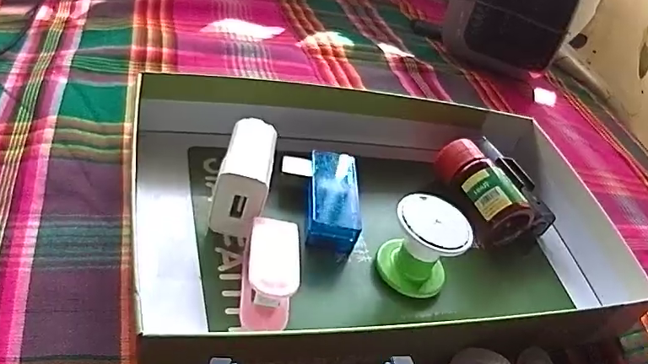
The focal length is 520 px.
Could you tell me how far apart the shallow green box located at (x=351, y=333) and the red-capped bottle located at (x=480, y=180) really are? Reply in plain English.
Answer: Measured point to point, the shallow green box located at (x=351, y=333) and the red-capped bottle located at (x=480, y=180) are 13.3 cm apart.
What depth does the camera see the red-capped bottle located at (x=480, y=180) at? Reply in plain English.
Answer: In this image, the depth of the red-capped bottle located at (x=480, y=180) is roughly 25.2 cm.
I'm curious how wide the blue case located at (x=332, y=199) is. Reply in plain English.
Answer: Side to side, the width of the blue case located at (x=332, y=199) is about 2.5 cm.
